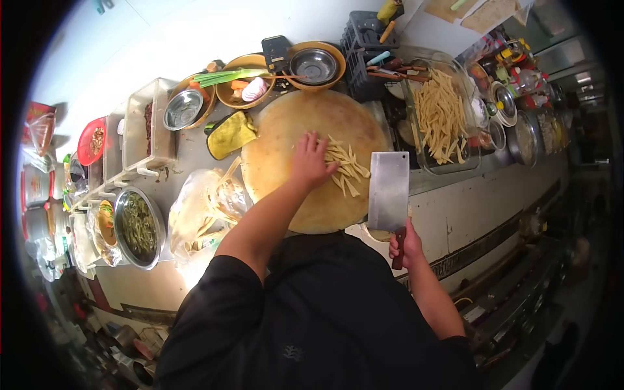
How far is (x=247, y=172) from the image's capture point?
1.773 feet

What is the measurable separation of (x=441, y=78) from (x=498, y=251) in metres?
2.21

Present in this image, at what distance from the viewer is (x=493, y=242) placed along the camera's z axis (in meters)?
1.51

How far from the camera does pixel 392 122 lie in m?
0.54

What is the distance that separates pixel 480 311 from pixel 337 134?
5.567ft

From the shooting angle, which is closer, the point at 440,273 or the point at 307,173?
the point at 307,173

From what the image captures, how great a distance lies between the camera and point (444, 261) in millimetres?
1468

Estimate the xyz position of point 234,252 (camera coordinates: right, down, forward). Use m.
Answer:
(-0.128, 0.086, 0.263)

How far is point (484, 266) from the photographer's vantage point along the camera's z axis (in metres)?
1.52

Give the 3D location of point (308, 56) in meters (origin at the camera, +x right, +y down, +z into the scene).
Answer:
(-0.045, -0.442, 0.535)

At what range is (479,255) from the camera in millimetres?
1518

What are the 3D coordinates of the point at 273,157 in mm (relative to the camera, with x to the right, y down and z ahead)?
(-138, -103, 546)

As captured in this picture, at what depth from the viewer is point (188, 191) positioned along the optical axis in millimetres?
450

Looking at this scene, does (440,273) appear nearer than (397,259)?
No

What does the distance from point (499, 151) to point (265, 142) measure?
39.94 inches

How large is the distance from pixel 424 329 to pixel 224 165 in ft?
2.17

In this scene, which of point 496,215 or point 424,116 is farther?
point 496,215

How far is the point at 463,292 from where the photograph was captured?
4.475 feet

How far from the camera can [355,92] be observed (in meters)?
0.53

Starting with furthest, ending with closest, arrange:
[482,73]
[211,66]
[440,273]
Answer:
[440,273] → [482,73] → [211,66]

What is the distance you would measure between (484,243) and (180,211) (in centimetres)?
233.3

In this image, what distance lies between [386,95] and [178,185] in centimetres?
75.1

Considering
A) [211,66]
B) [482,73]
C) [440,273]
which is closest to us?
[211,66]
